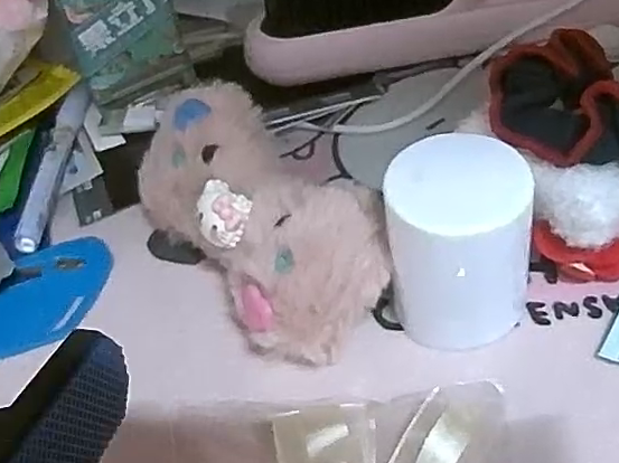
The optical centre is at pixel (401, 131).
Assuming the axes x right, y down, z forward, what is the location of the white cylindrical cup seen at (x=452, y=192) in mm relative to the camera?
(12, 12, 177)

